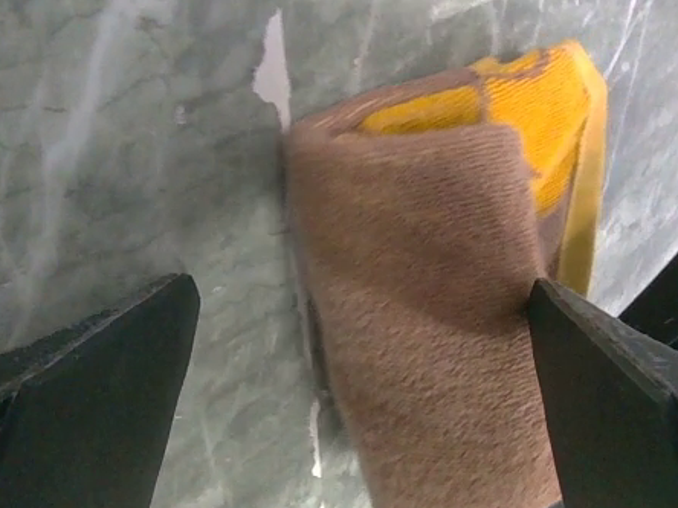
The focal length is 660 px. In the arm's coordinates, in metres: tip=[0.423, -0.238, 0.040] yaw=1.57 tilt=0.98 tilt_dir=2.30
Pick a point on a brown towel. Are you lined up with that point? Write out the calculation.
Brown towel: pixel (445, 168)
Spot straight below the gripper: (316, 271)
Error right in the image ≈ 0.018 m
Error up in the image ≈ 0.026 m
Image right, in the arm's axes = (cos(yaw), sin(yaw)) = (cos(1.57), sin(1.57)) = (0.001, 1.000)
Image up, in the arm's axes = (-sin(yaw), cos(yaw)) = (-1.000, 0.001)
Move = error right × image right + error up × image up = 0.018 × (0.001, 1.000) + 0.026 × (-1.000, 0.001) = (-0.026, 0.018) m
New position = tip + move = (0.423, -0.238) + (-0.026, 0.018) = (0.397, -0.220) m
Length of the move = √((-0.026)² + 0.018²) = 0.032 m
Lined up (within 0.02 m)? 0.032 ≥ 0.02, so no
